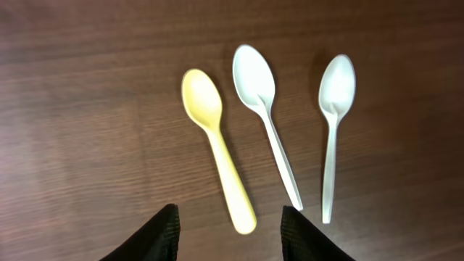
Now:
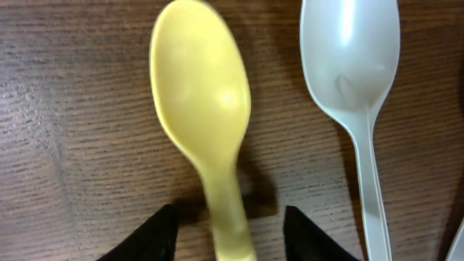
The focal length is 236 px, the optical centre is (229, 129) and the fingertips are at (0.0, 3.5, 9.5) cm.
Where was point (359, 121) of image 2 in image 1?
[262, 109]
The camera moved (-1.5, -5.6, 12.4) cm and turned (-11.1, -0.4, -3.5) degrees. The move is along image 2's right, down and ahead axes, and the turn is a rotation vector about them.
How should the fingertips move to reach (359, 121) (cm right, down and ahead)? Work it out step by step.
Match in image 1: (262, 109)
Lens distortion: small
Without the rotation = (262, 109) rotated by (11.1, 0.4, 3.5) degrees = (268, 64)
Disparity in x = 268 - 359 = -91 px
Pixels from centre = 268 - 229 = 39 px
Depth = (focal length * move right - pixels from centre * move ahead) / disparity = (236 * (-1.5) - 39 * 12.4) / (-91) = (-354 - 483.6) / (-91) = -837.6 / (-91) = 9.2 cm
Right of the camera = (x - centre x) * depth / focal length = (359 - 229) * 9.2 / 236 = 5.1 cm
Down from the camera = (y - centre y) * depth / focal length = (121 - 129) * 9.2 / 236 = -0.3 cm
From the fingertips = (right, down, depth) - fingertips = (5.1, -0.3, 9.2) - (0.0, 3.5, 9.5) = (5.1, -3.8, -0.3) cm
Between the fingers? no
